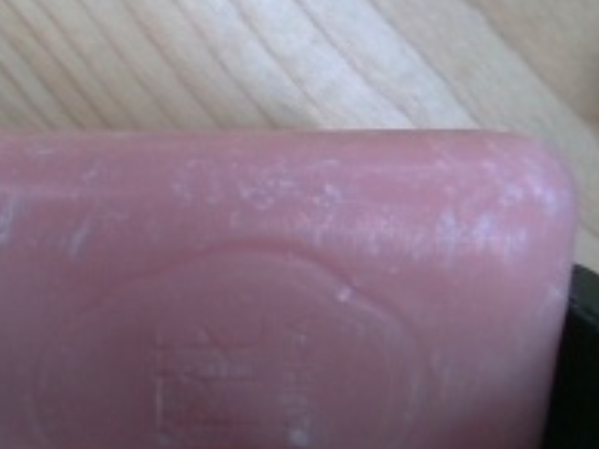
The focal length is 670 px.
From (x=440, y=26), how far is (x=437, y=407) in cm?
7.7

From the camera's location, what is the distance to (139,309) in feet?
0.212

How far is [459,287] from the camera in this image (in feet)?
0.236

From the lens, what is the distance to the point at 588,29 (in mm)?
132

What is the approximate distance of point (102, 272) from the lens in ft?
0.206

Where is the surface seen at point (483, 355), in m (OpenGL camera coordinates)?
(0.019, -0.014, -0.075)

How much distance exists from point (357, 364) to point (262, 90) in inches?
2.58

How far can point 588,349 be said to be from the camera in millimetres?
80

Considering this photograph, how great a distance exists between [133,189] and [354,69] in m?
0.073

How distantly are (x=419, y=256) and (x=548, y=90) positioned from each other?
7.8 cm

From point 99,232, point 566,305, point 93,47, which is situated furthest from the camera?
point 93,47

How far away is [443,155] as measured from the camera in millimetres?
70

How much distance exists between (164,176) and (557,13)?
9.4cm

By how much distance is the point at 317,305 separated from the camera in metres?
0.069

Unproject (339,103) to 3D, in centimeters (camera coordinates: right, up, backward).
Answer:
(0.7, 2.2, -12.7)

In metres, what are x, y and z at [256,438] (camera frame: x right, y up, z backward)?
(-0.005, -0.023, -0.071)

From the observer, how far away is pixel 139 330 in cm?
6.5

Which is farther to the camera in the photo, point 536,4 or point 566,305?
point 536,4

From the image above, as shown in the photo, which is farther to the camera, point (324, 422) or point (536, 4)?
point (536, 4)

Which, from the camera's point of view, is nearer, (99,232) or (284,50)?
(99,232)

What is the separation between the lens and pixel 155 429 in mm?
68

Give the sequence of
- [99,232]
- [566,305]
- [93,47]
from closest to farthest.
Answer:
[99,232]
[566,305]
[93,47]
